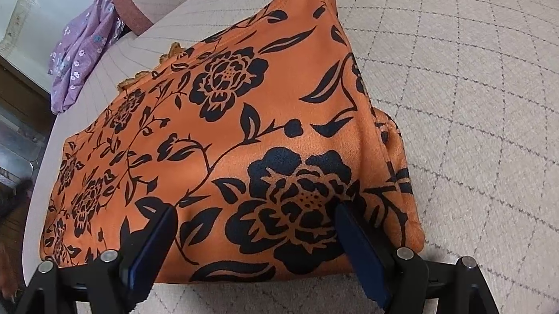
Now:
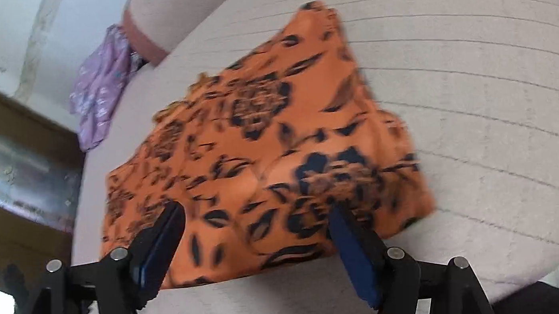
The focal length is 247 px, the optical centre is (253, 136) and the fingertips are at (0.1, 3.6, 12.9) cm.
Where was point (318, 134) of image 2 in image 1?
[289, 126]
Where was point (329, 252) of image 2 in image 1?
[280, 277]
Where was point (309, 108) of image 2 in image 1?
[283, 92]
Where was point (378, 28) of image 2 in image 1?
[381, 19]
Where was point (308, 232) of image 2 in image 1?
[256, 246]
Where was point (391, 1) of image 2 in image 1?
out of view
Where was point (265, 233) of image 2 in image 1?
[203, 237]
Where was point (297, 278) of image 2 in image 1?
[235, 299]
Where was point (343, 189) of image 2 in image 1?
[313, 201]
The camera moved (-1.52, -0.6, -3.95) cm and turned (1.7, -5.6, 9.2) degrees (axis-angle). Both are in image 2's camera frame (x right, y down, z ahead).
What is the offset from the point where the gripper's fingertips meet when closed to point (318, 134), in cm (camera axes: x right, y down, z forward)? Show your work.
Same point in image 1: (289, 126)
Lens distortion: small
Without the rotation = (289, 126) rotated by (-1.7, 5.6, -9.2) degrees = (312, 126)
Shift in y = 126 - 134 = -8 px, too small to triangulate
Depth by eye ≈ 17.7 cm
Right of the camera = (x - centre x) · depth / focal length = (318 - 253) · 17.7 / 247 = 4.7 cm
Down from the camera = (y - centre y) · depth / focal length = (134 - 136) · 17.7 / 247 = -0.1 cm
From the fingertips = (right, down, depth) - fingertips = (4.7, -0.1, 17.7) - (0.1, 3.6, 12.9) = (4.6, -3.7, 4.8) cm
Would the fingertips close on that exact spot? no
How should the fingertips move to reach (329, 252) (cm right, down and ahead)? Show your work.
Same point in image 1: (280, 277)
Lens distortion: large, but it has little effect on this depth
Without the rotation = (280, 277) rotated by (-1.7, 5.6, -9.2) degrees = (329, 281)
Shift in y = 281 - 252 = 29 px
Pixels from centre = 281 - 136 = 145 px
Depth = (focal length · move down - pixels from centre · move ahead) / shift = (247 · (-0.6) - 145 · (-3.95)) / 29 = (-148.2 - (-572.75)) / 29 = 424.55 / 29 = 14.6 cm
Right of the camera ≈ 5.1 cm
Down from the camera ≈ 7.7 cm
From the fingertips = (right, down, depth) - fingertips = (5.1, 7.7, 14.6) - (0.1, 3.6, 12.9) = (5.0, 4.1, 1.7) cm
Would the fingertips close on that exact spot? no
